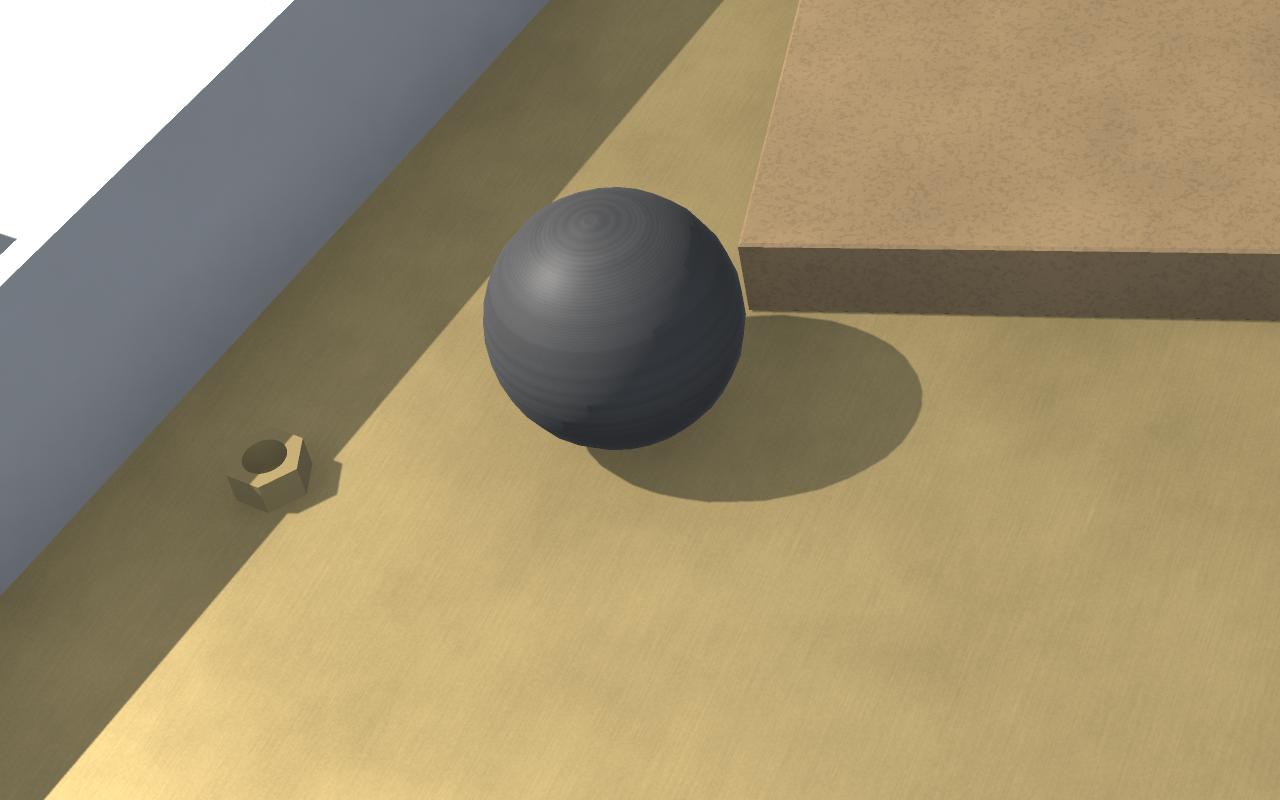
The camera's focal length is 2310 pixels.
How far into the scene is the ball at column 614, row 318, counting from the camera (mm)? Use a full sentence.
In camera coordinates, the ball at column 614, row 318 has a depth of 556 mm.
What depth would a depth sensor at the camera report for the surface at column 579, row 103 (mm)? Use a full sentence.
The z-distance from the camera to the surface at column 579, row 103 is 710 mm.
The ball at column 614, row 318 and the surface at column 261, row 183: distance (mm)? Use a full sentence.
The ball at column 614, row 318 and the surface at column 261, row 183 sit about 143 mm from each other.
Quick one: depth of the surface at column 1260, row 241 (mm)? Use a full sentence.
The photo places the surface at column 1260, row 241 at a depth of 583 mm.
Quick check: how far is the surface at column 1068, row 339 from the surface at column 1260, row 241 (mm)? Use a full sentence.
The estimated distance from the surface at column 1260, row 241 to the surface at column 1068, row 339 is 55 mm.
Could you tell me how far apart the surface at column 301, row 630 and the surface at column 579, row 103 really are (mm)? Use a full sentence.
The surface at column 579, row 103 lies at a distance from the surface at column 301, row 630 of about 209 mm.
The surface at column 301, row 630 or the surface at column 664, row 30: which one is farther away from the camera? Use a full sentence.
Between the surface at column 664, row 30 and the surface at column 301, row 630, the one that lies farther from the camera is the surface at column 664, row 30.
